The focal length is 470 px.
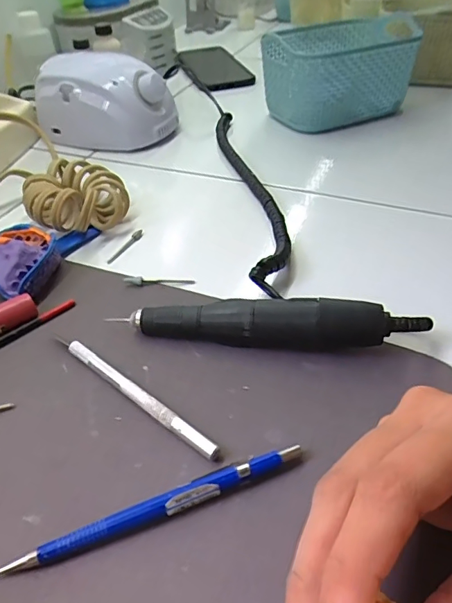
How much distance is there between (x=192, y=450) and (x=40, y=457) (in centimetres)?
7.7

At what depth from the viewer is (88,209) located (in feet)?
1.20

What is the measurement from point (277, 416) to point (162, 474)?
0.214 ft

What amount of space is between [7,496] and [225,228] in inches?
13.94

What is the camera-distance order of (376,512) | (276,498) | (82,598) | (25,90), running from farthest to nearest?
(25,90), (276,498), (82,598), (376,512)

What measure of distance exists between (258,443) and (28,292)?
18.9 cm

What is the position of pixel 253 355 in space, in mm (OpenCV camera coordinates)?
(16, 32, 279)

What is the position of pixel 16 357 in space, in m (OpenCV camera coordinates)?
(-0.127, 0.034, 0.283)

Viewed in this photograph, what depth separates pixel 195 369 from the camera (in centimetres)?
27.3

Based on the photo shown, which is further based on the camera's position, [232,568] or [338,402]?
[338,402]

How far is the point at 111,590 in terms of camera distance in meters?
0.19

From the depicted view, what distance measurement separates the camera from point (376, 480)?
0.422ft

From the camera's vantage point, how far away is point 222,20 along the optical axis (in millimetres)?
914

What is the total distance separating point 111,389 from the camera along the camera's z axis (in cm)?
26.2

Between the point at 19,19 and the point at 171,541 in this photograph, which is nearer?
the point at 171,541

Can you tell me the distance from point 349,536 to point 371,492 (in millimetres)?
13

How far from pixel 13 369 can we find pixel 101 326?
57 millimetres

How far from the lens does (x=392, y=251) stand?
17.51 inches

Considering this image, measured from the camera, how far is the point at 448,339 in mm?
285

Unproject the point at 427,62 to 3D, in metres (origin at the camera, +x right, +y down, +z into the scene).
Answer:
(0.238, -0.284, 0.554)

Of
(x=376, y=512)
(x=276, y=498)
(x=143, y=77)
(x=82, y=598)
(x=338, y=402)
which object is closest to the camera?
(x=376, y=512)

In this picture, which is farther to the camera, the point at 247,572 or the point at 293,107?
the point at 293,107

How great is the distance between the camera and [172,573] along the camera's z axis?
0.19 metres
